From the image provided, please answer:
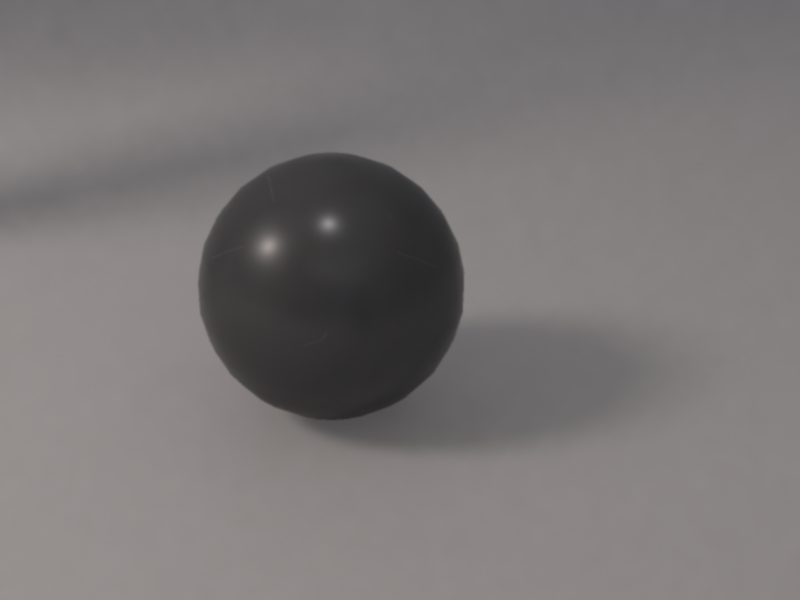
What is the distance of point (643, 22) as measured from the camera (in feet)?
2.740

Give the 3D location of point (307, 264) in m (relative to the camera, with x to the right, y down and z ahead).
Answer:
(-0.020, -0.008, 0.224)

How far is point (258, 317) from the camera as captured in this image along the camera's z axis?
0.748 ft

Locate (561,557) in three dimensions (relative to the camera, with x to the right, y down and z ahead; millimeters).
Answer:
(34, 54, 214)

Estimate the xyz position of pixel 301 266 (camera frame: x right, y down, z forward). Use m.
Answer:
(-0.022, -0.007, 0.224)

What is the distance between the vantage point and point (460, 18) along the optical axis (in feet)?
2.748

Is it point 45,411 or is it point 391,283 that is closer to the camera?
point 391,283

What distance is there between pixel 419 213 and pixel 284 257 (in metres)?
0.034

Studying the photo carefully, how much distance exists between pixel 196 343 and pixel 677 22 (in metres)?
0.657

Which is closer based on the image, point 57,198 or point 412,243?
point 412,243

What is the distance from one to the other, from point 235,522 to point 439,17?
683 millimetres

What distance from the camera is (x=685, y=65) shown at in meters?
0.680

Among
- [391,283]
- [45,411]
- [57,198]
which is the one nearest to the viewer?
[391,283]

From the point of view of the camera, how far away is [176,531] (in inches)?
8.64

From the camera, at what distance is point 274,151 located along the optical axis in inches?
18.93

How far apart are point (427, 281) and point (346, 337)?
0.023 metres

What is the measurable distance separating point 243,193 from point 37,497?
84mm

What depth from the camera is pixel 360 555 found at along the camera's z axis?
213 millimetres

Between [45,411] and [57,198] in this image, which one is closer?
[45,411]

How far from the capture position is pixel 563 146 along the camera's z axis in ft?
1.631

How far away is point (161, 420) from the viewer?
0.261m

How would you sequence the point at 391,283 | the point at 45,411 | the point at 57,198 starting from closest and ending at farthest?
1. the point at 391,283
2. the point at 45,411
3. the point at 57,198
